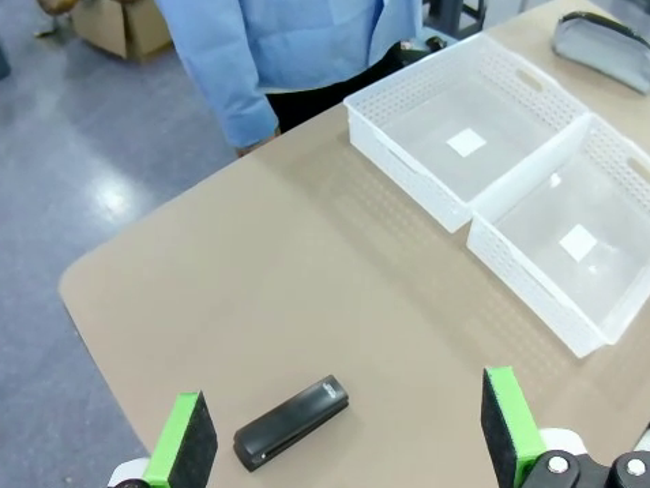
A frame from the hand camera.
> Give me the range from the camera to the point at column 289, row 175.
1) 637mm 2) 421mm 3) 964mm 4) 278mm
1
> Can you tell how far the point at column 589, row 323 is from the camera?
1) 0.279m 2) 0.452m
2
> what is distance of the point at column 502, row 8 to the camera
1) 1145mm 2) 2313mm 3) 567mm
2
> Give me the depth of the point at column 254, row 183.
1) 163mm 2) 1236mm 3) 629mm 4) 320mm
3
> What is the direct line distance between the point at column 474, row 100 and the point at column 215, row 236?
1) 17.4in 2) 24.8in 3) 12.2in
1
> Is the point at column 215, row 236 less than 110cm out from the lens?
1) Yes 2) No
1
